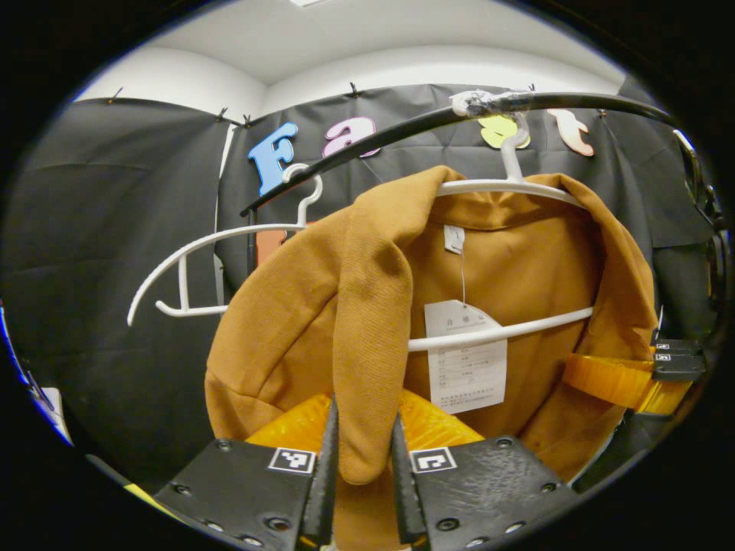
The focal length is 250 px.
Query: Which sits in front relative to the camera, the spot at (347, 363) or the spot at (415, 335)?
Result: That's the spot at (347, 363).
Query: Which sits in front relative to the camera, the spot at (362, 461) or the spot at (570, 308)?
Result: That's the spot at (362, 461).
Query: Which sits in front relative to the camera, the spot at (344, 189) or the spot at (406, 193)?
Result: That's the spot at (406, 193).
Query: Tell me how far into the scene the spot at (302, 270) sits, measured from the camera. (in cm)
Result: Maybe 11.5 centimetres.
